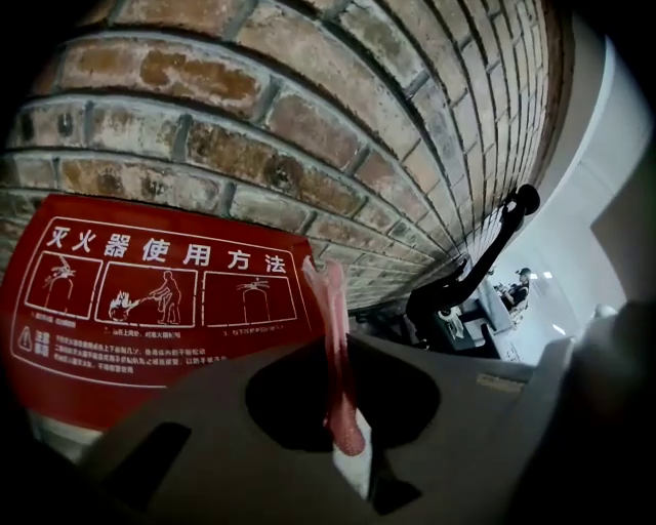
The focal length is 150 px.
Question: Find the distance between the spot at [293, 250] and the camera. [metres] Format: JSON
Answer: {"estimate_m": 0.199}

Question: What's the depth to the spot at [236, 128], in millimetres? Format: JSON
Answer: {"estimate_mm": 105}

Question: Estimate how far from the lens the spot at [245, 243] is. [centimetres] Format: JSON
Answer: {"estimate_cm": 15.6}

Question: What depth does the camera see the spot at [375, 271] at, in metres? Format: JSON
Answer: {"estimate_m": 0.509}

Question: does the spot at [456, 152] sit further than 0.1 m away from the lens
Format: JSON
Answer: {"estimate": true}

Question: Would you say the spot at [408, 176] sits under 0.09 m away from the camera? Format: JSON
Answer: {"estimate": false}

